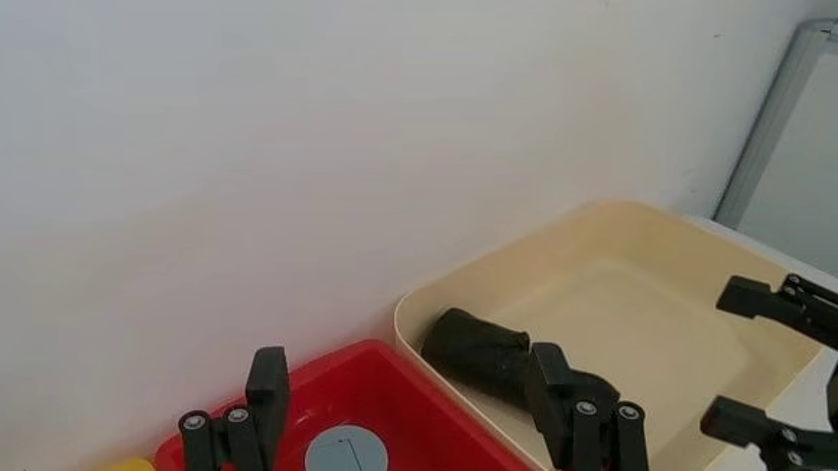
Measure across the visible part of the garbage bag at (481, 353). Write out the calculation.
Real span ≈ 5.8 cm
Opposite edges: (469, 387), (493, 323)
Span in the image = √((493 - 469)² + (387 - 323)²) = 68 px
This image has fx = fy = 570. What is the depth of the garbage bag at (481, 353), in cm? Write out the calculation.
Distance from the camera = focal length × real span / span in the image = 570 × 5.8 / 68 = 48.6 cm
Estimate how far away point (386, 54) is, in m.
0.344
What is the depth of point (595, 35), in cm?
46.5
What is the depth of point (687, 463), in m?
0.442
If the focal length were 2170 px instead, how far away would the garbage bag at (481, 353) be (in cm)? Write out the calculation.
Distance from the camera = focal length × real span / span in the image = 2170 × 5.8 / 68 = 185.1 cm
